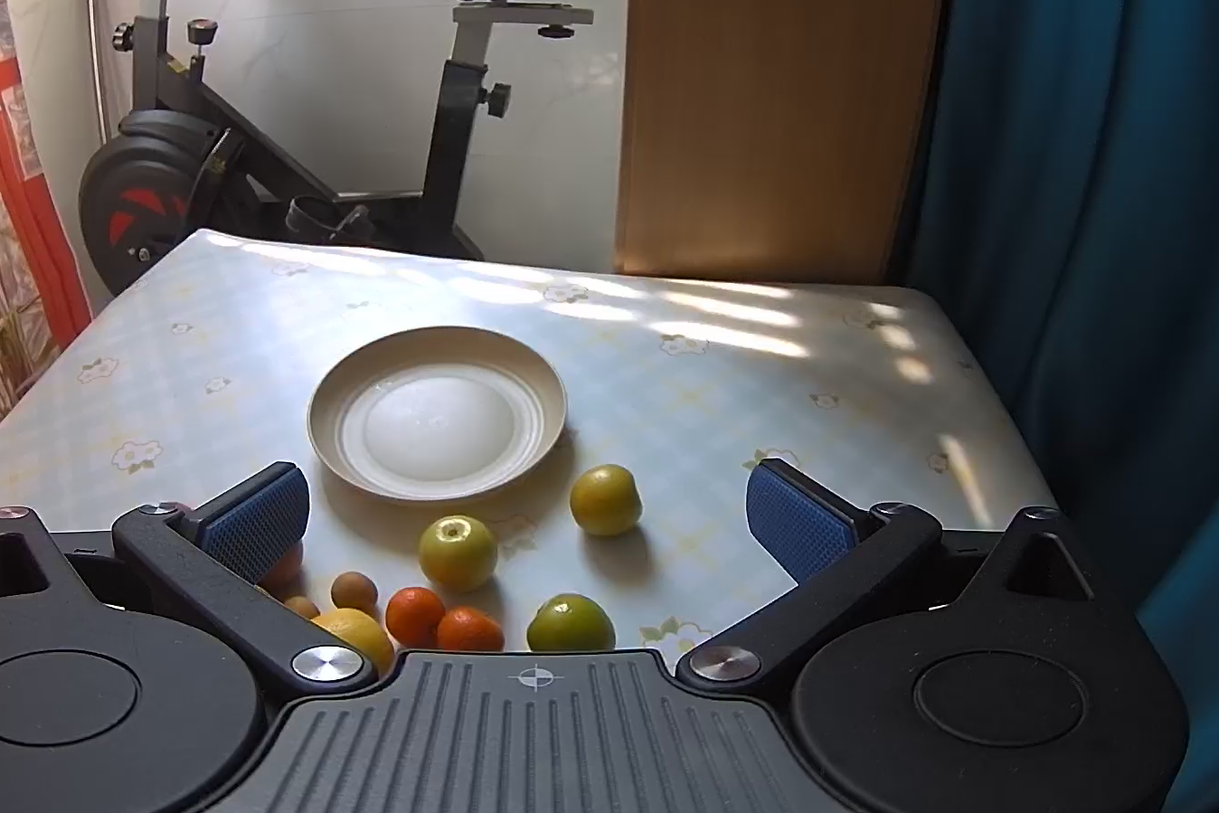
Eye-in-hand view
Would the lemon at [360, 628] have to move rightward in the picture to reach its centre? yes
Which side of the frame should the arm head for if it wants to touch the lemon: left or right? left
